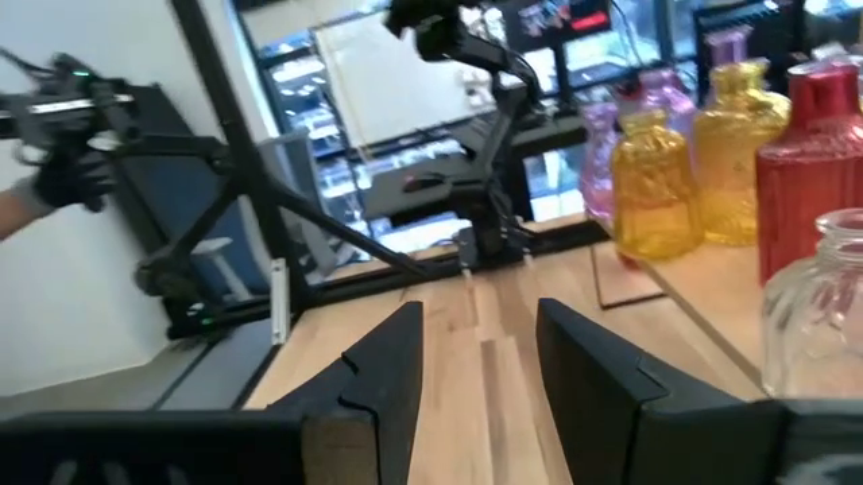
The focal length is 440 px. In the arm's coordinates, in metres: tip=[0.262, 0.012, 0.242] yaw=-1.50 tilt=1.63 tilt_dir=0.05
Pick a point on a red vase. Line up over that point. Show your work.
Red vase: at (811, 162)
Where the gripper would land: below the image
Error right in the image ≈ 0.177 m
Error up in the image ≈ 0.122 m
Image right, in the arm's axes = (cos(yaw), sin(yaw)) = (cos(-1.50), sin(-1.50)) = (0.071, -0.997)
Image up, in the arm's axes = (-sin(yaw), cos(yaw)) = (0.997, 0.071)
Move = error right × image right + error up × image up = 0.177 × (0.071, -0.997) + 0.122 × (0.997, 0.071) = (0.134, -0.168) m
Goal = tip + move = (0.262, 0.012) + (0.134, -0.168) = (0.396, -0.156) m
Length of the move = √(0.134² + (-0.168)²) = 0.215 m
Lined up before moving (within 0.02 m)? 0.215 ≥ 0.02, so no
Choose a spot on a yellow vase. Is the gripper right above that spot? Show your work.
Yellow vase: at (657, 224)
Where the gripper would land: below the image
Error right in the image ≈ 0.137 m
Error up in the image ≈ 0.214 m
Image right, in the arm's axes = (cos(yaw), sin(yaw)) = (cos(-1.50), sin(-1.50)) = (0.071, -0.997)
Image up, in the arm's axes = (-sin(yaw), cos(yaw)) = (0.997, 0.071)
Move = error right × image right + error up × image up = 0.137 × (0.071, -0.997) + 0.214 × (0.997, 0.071) = (0.223, -0.121) m
Goal = tip + move = (0.262, 0.012) + (0.223, -0.121) = (0.485, -0.109) m
Length of the move = √(0.223² + (-0.121)²) = 0.254 m
Lined up (within 0.02 m)? 0.254 ≥ 0.02, so no
